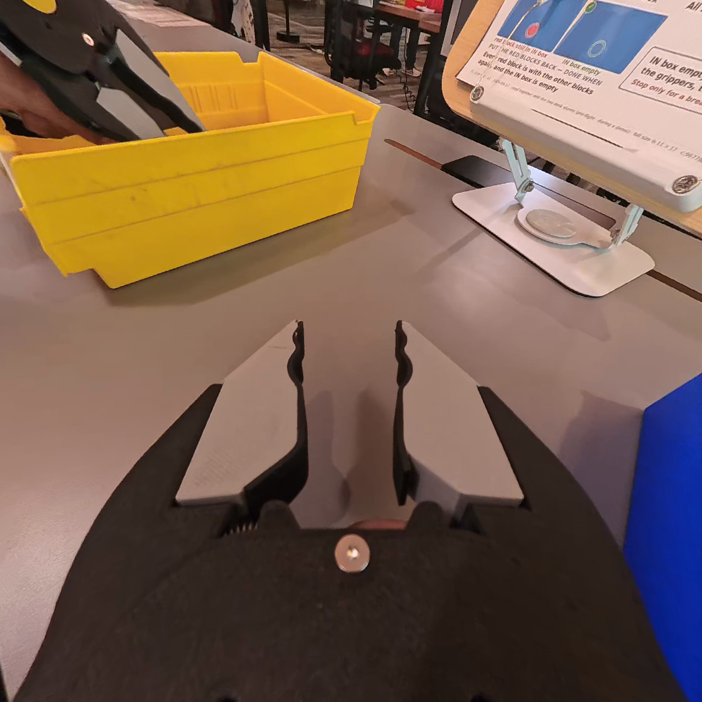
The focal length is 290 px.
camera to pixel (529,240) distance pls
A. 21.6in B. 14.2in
B
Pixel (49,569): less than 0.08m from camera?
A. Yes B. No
B
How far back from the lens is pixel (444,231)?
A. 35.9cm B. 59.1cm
A
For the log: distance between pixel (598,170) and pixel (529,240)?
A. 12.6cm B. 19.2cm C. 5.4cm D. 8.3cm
A
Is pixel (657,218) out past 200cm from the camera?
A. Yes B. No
B
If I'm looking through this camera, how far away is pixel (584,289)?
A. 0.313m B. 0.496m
A
